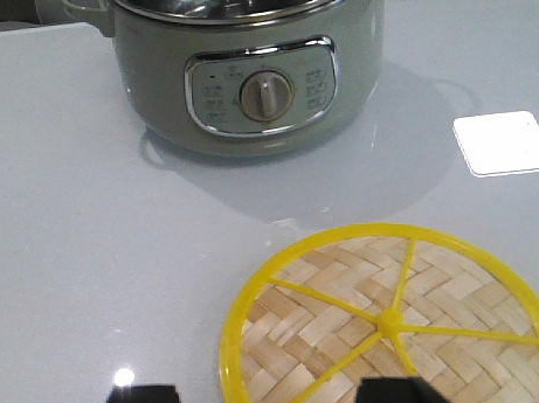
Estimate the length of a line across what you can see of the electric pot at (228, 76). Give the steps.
True span ~ 22.4 cm
Opposite edges: (123, 78), (377, 78)
Span in pixels = 377 - 123 = 254 px
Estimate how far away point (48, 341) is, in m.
0.43
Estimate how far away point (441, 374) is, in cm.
34.7
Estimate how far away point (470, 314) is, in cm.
37.6
